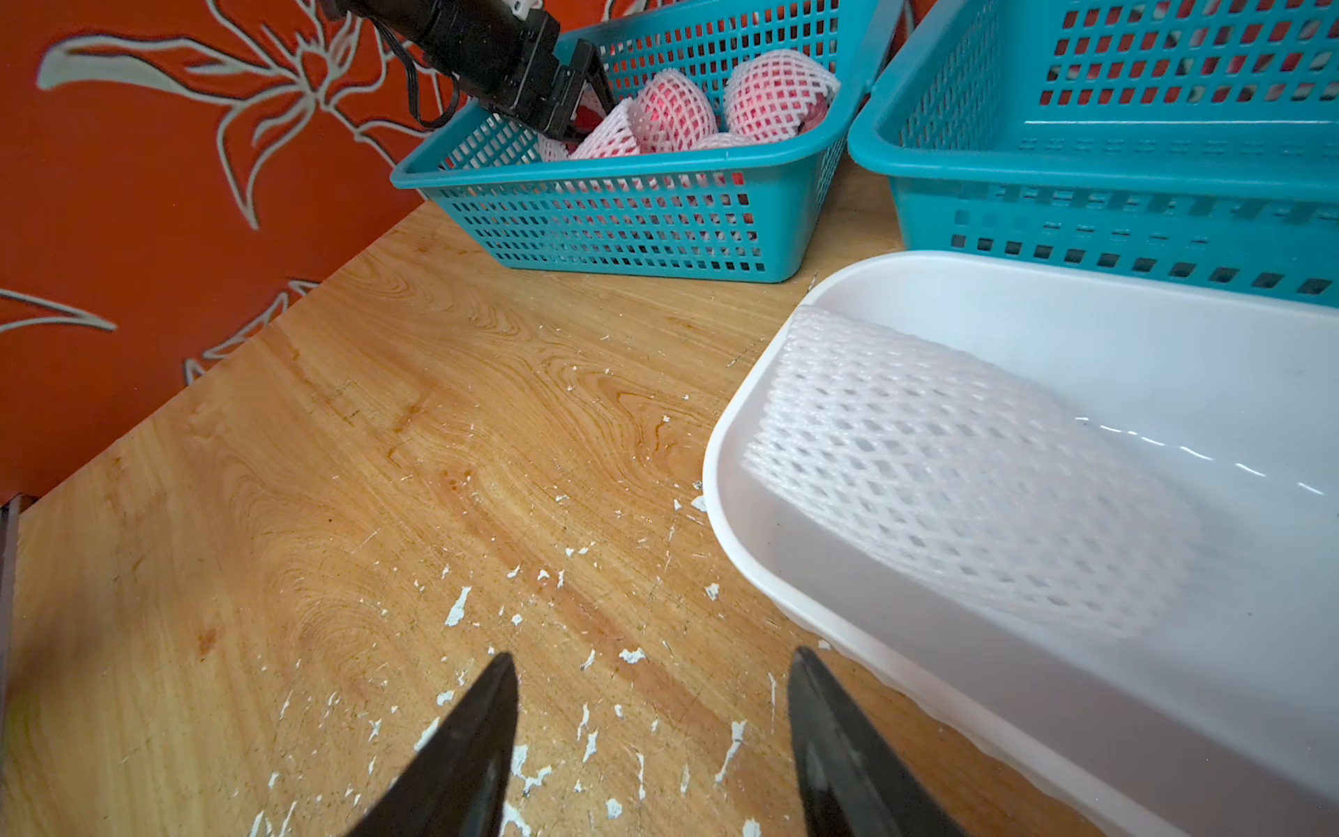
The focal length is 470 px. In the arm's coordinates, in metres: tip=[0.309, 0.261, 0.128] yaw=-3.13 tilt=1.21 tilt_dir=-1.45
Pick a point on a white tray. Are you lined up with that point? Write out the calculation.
White tray: pixel (1178, 730)
Spot straight below the gripper: (739, 761)
Gap right in the picture ≈ 0.139 m
Gap up in the picture ≈ 0.004 m
Picture right, in the arm's axes = (cos(yaw), sin(yaw)) = (cos(-3.13), sin(-3.13)) = (-1.000, -0.012)
Picture up, in the arm's axes = (-sin(yaw), cos(yaw)) = (0.012, -1.000)
Move = gap right × picture right + gap up × picture up = 0.139 × (-1.000, -0.012) + 0.004 × (0.012, -1.000) = (-0.139, -0.006) m
New position = tip + move = (0.309, 0.261) + (-0.139, -0.006) = (0.170, 0.255) m
Length of the move = √((-0.139)² + (-0.006)²) = 0.139 m
Lined up (within 0.02 m)? 0.139 ≥ 0.02, so no
